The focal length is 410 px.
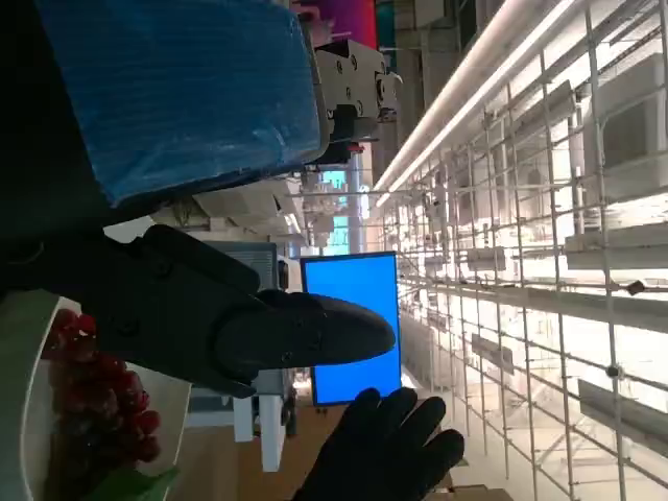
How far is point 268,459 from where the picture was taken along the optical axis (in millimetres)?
1078
